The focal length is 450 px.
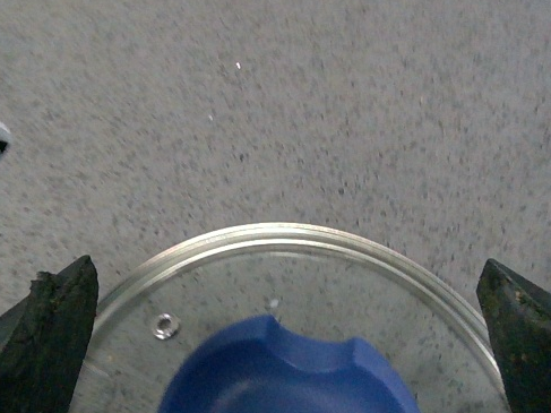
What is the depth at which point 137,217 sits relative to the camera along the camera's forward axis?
0.20 m

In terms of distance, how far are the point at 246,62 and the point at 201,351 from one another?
0.20 metres

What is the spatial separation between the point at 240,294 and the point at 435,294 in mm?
74

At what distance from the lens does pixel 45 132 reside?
22.6 centimetres

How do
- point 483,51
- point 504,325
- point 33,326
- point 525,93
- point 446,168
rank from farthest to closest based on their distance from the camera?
point 483,51 → point 525,93 → point 446,168 → point 504,325 → point 33,326

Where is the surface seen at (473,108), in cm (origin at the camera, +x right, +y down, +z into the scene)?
(10.5, -5.3, 24.7)

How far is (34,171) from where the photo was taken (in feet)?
0.69

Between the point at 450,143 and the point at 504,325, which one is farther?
the point at 450,143

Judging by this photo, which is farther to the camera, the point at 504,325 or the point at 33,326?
the point at 504,325

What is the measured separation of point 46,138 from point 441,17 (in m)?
0.25

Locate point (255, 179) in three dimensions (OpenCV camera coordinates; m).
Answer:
(-0.010, -0.013, 0.211)

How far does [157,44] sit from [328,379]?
0.23 meters

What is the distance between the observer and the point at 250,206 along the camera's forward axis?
0.20 metres

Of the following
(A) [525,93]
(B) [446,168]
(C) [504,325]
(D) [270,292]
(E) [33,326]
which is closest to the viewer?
(E) [33,326]

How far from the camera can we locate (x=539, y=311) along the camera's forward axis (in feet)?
0.28

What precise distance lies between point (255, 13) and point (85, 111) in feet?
0.43

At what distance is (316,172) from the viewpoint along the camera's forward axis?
0.21m

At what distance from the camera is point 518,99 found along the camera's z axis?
0.25 metres

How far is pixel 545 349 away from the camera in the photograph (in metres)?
0.08

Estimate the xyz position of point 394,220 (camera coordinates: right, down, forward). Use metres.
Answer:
(0.051, 0.006, 0.200)

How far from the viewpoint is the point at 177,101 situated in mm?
243

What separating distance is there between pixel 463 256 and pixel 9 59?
274mm

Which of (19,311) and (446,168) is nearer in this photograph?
(19,311)
